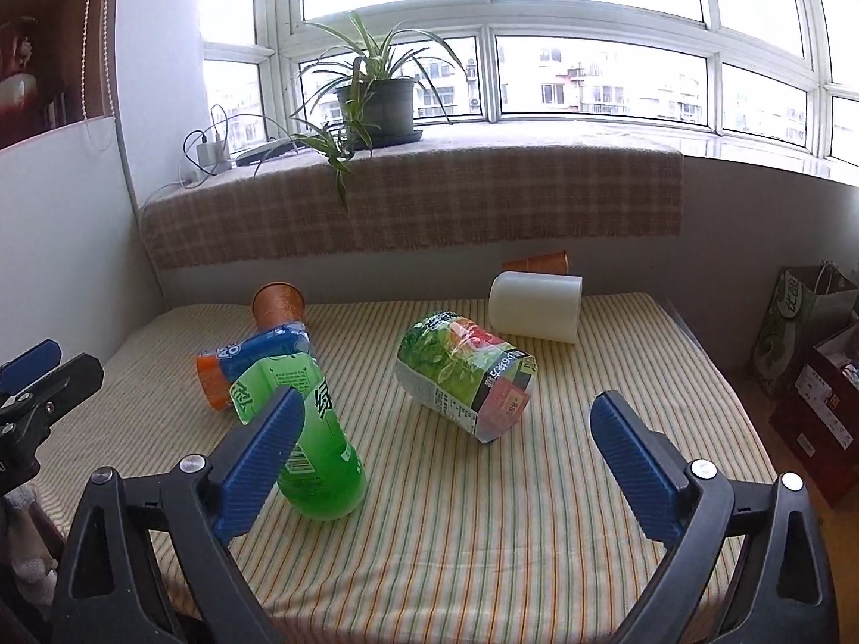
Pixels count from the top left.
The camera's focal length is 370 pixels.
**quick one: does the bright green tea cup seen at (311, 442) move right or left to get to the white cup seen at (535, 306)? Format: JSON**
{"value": "right"}

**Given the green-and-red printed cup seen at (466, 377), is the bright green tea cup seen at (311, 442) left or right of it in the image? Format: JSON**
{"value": "left"}

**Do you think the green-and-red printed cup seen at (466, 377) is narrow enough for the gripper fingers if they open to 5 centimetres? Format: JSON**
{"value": false}

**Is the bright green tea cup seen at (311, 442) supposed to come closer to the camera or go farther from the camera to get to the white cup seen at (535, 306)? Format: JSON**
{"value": "farther"}

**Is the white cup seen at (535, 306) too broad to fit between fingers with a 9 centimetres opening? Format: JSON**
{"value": false}

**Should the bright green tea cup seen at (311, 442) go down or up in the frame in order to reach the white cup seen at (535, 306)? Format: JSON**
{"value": "up"}

